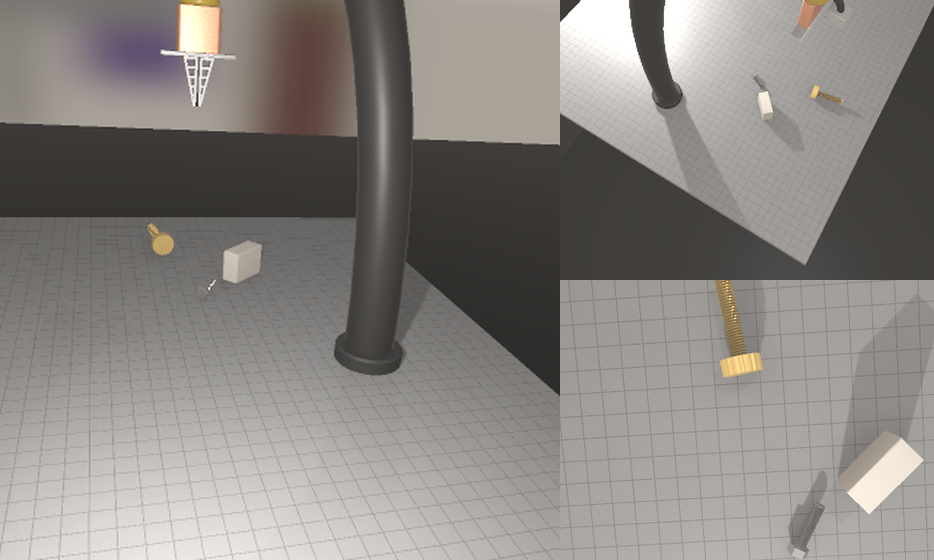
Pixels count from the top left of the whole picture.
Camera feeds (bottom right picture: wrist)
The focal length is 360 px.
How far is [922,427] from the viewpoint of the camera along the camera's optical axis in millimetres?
354

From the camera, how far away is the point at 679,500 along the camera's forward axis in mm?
381

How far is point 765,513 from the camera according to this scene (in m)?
0.38

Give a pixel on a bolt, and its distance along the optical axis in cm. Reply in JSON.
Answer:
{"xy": [805, 533], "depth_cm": 35.9}

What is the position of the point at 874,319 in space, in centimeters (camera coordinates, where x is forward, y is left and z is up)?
(34.7, -12.5, 9.9)

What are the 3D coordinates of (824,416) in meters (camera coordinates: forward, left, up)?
(0.361, -0.078, 0.003)

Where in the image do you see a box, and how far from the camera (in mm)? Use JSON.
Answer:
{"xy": [879, 470], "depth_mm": 311}

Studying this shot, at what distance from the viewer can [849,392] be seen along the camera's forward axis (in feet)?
1.17

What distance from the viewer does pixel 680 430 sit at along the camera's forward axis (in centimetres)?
37.4

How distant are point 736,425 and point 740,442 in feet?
0.06

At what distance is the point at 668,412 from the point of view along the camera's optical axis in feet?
1.23

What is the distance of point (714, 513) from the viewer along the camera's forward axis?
1.246ft

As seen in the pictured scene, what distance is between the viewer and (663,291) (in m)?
0.36
